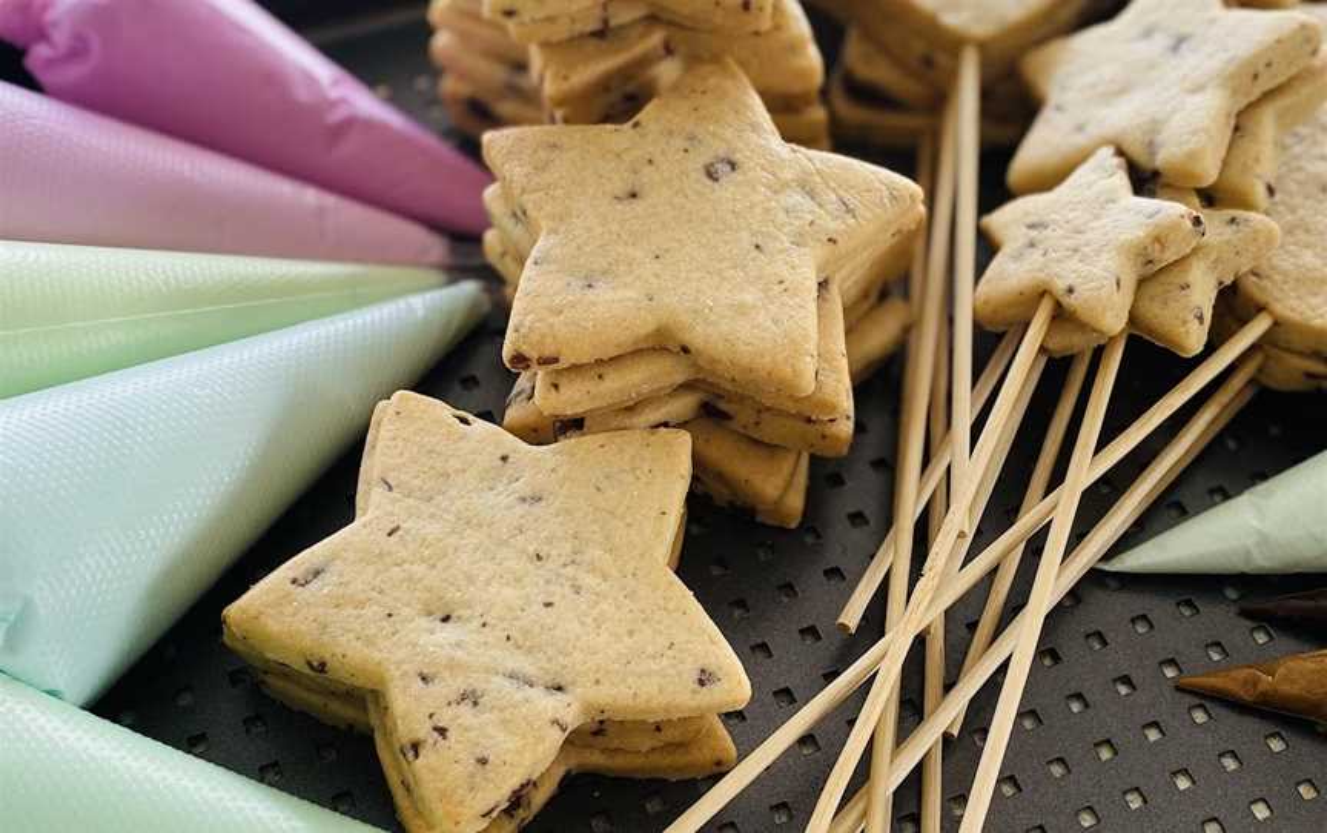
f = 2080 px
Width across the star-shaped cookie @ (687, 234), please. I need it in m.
Approximately 0.065 metres
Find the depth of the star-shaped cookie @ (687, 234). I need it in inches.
Approximately 13.8 inches
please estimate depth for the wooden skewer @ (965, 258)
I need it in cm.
Approximately 37.3 centimetres
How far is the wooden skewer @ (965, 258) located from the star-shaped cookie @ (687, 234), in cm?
Approximately 5.5 centimetres
